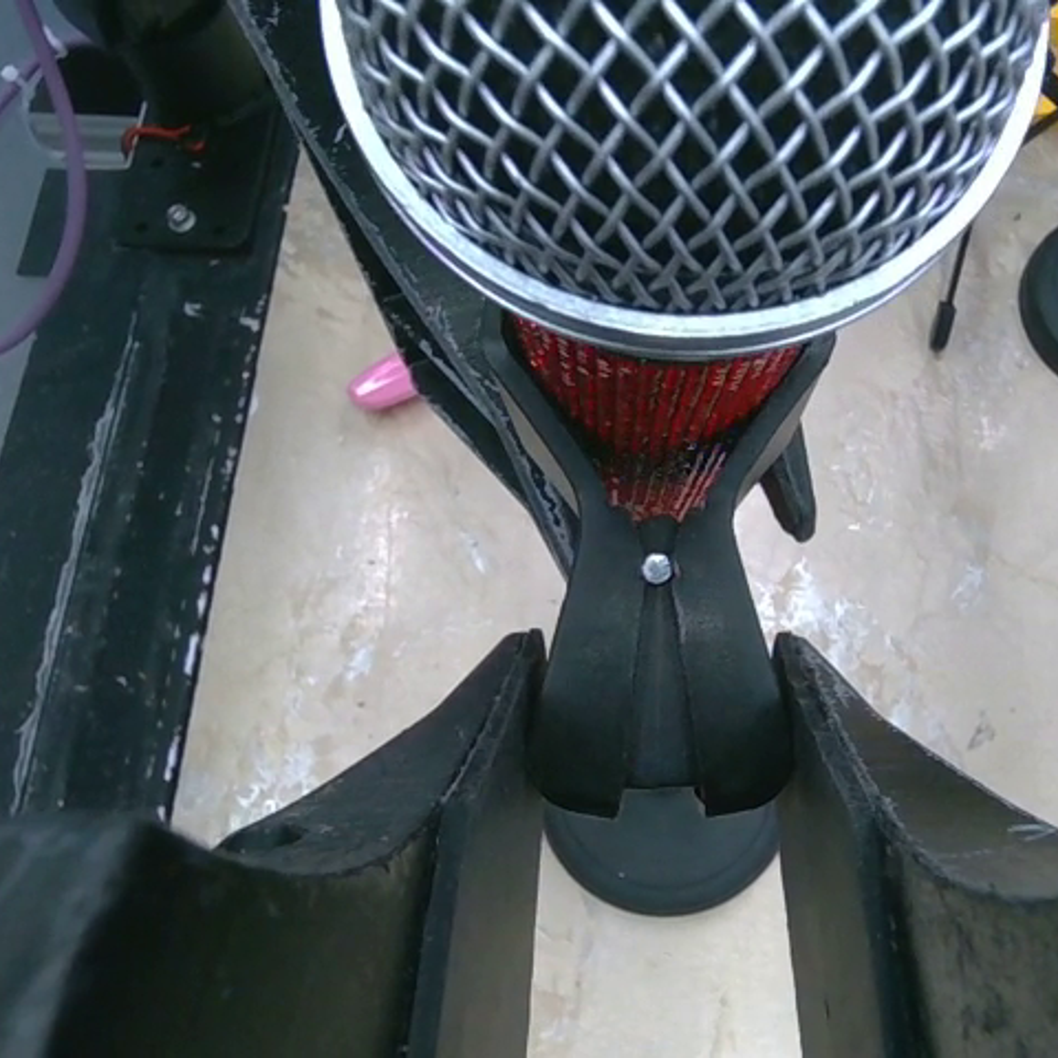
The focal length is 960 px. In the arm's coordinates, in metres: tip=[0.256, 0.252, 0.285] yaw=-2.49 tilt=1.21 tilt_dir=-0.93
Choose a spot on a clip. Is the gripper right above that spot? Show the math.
Clip: at (646, 640)
Where the gripper would land: (661, 854)
Error right in the picture ≈ -0.002 m
Error up in the picture ≈ 0.004 m
Picture right, in the arm's axes = (cos(yaw), sin(yaw)) = (cos(-2.49), sin(-2.49)) = (-0.795, -0.606)
Picture up, in the arm's axes = (-sin(yaw), cos(yaw)) = (0.606, -0.795)
Move = error right × picture right + error up × picture up = -0.002 × (-0.795, -0.606) + 0.004 × (0.606, -0.795) = (0.004, -0.002) m
Target = tip + move = (0.256, 0.252) + (0.004, -0.002) = (0.260, 0.250) m
Distance to move = √(0.004² + (-0.002)²) = 0.004 m
Lined up (within 0.02 m)? 0.004 < 0.02, so yes
